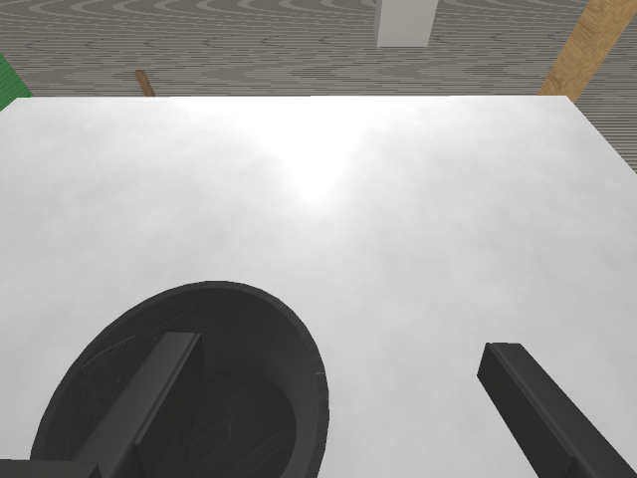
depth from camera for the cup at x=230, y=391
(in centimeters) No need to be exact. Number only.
16
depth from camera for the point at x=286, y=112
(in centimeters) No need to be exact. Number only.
34
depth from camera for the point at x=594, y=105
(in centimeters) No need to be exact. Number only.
162
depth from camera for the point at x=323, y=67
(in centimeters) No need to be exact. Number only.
194
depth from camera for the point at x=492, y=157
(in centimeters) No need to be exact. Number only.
28
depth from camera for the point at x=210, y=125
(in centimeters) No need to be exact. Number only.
32
